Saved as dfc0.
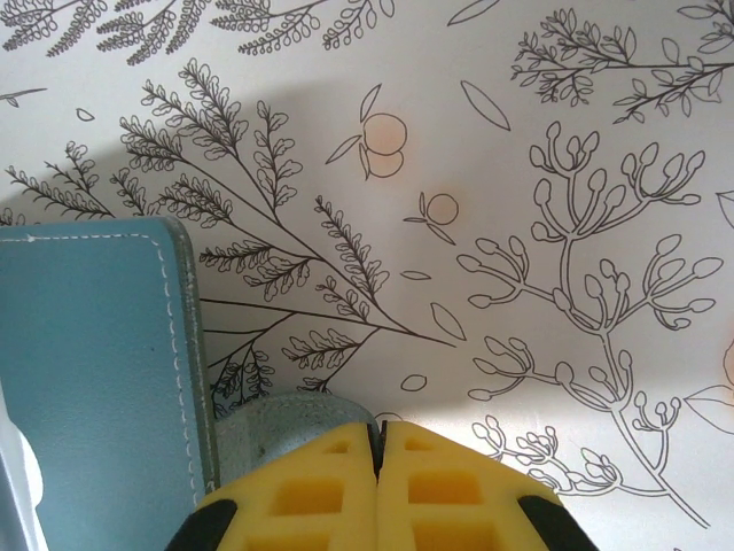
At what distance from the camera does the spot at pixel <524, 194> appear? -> 96 millimetres.
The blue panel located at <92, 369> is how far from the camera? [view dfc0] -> 81 millimetres.
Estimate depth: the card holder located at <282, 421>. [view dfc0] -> 106 millimetres.
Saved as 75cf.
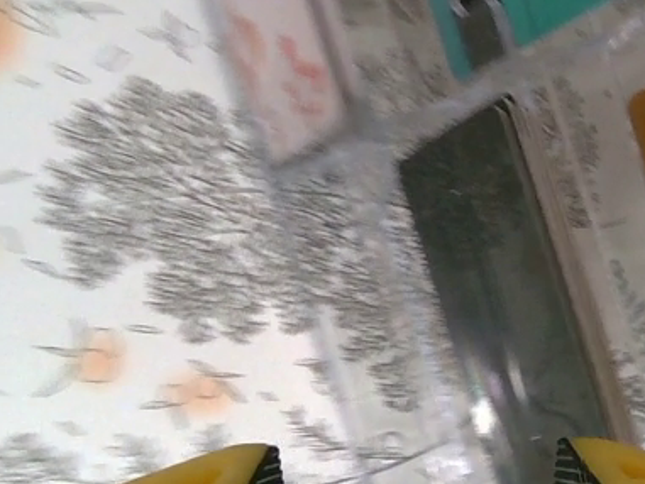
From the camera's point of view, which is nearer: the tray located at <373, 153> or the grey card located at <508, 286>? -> The grey card.
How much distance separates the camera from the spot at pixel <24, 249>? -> 190 millimetres.
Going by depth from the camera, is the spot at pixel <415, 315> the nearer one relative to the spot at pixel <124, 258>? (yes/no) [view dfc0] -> No.
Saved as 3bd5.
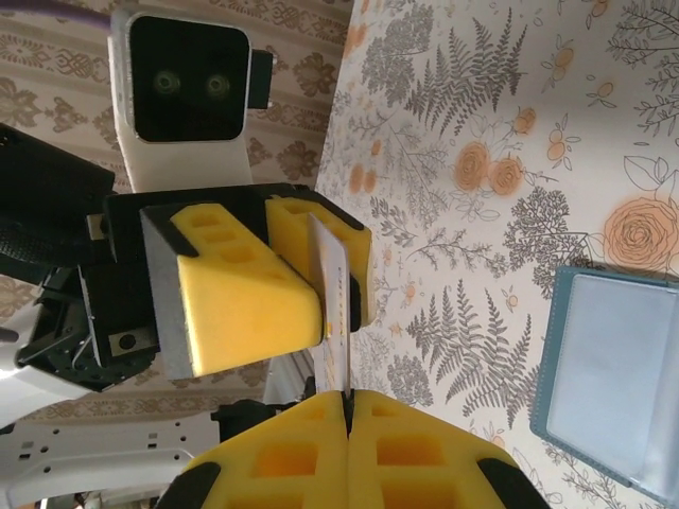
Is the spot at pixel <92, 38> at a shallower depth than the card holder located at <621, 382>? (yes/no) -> No.
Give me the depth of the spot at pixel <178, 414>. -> 779 millimetres.
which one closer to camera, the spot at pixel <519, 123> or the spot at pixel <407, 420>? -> The spot at pixel <407, 420>.
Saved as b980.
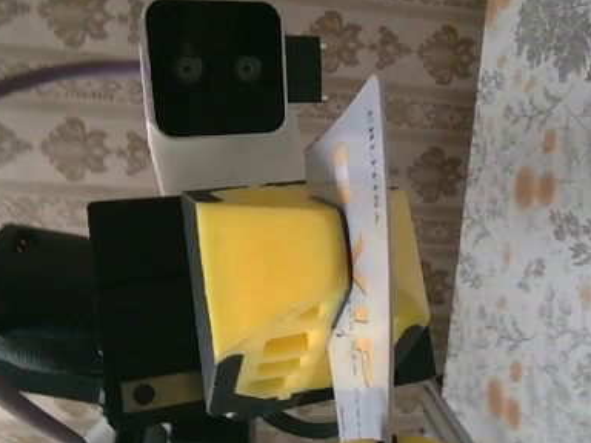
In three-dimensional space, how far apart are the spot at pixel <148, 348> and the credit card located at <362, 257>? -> 101 millimetres.
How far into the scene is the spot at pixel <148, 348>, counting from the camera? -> 186 millimetres.
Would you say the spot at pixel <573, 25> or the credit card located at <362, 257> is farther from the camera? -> The spot at pixel <573, 25>.
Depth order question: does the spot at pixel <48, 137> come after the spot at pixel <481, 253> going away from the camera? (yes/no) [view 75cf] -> Yes.
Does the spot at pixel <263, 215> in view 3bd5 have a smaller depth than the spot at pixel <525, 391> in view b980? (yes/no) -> Yes.
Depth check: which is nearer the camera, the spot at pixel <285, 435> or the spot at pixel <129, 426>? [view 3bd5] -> The spot at pixel <285, 435>.
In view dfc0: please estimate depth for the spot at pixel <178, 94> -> 98 millimetres.
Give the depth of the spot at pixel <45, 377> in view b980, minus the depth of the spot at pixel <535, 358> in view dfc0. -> 157 millimetres.
